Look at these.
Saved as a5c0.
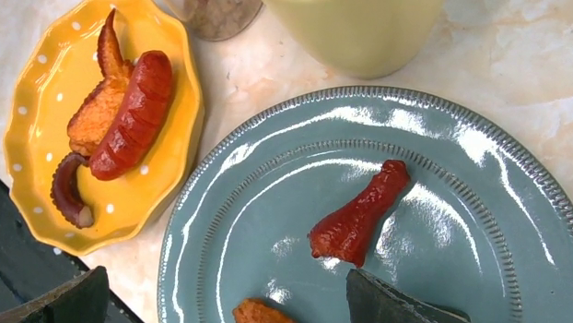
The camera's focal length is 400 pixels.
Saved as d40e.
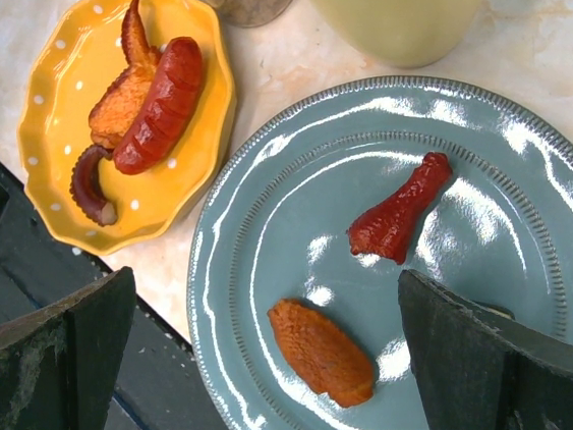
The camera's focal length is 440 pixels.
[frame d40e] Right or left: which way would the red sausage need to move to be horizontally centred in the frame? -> right
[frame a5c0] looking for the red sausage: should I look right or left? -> left
